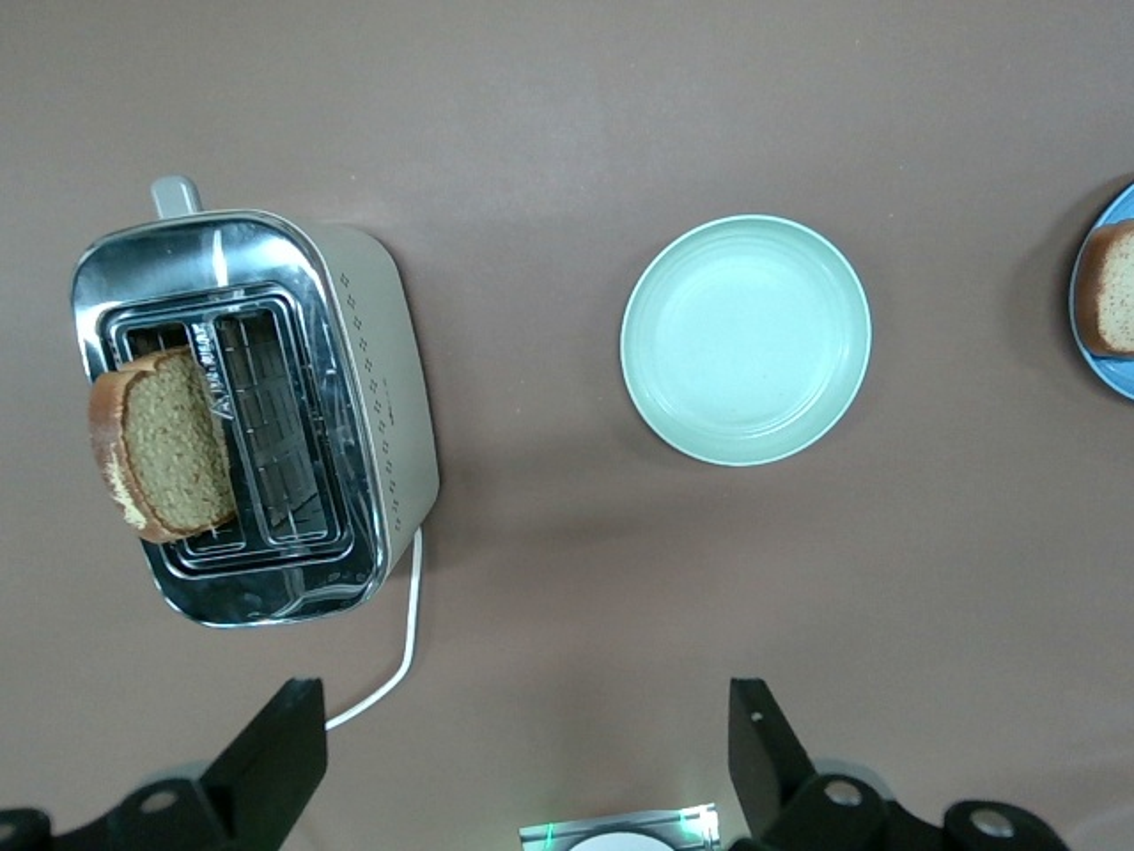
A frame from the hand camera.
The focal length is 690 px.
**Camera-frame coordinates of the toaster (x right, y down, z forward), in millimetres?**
(-160, -69, 386)

